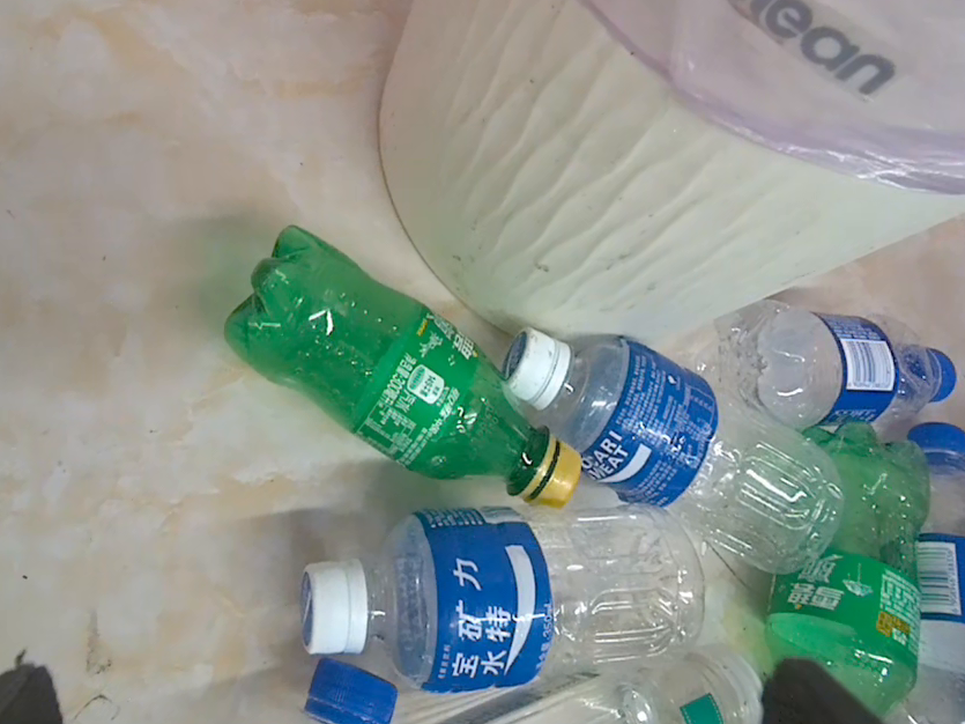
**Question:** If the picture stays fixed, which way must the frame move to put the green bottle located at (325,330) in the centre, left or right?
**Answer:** left

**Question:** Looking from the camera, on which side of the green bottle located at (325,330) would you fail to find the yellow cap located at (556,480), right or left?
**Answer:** left

